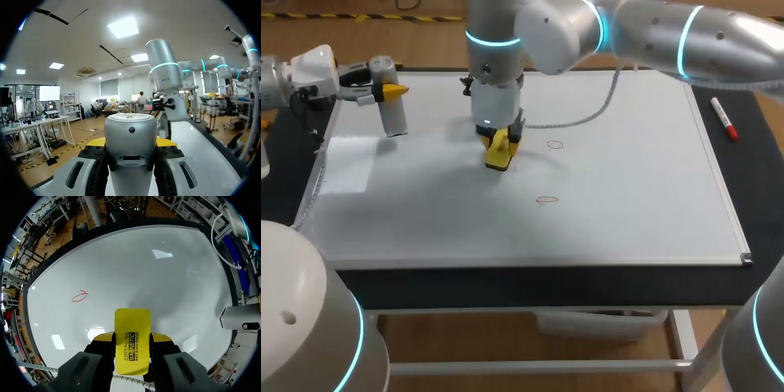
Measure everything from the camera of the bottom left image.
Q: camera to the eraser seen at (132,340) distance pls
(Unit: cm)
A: Maybe 8.9 centimetres.
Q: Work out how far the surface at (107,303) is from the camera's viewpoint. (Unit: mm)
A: About 169 millimetres.
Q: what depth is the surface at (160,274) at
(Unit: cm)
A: Estimated at 17.6 centimetres.
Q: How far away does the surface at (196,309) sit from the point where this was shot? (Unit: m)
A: Estimated at 0.167 metres.
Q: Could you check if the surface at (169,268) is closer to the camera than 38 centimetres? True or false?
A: True.
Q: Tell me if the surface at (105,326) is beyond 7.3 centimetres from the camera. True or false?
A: True.
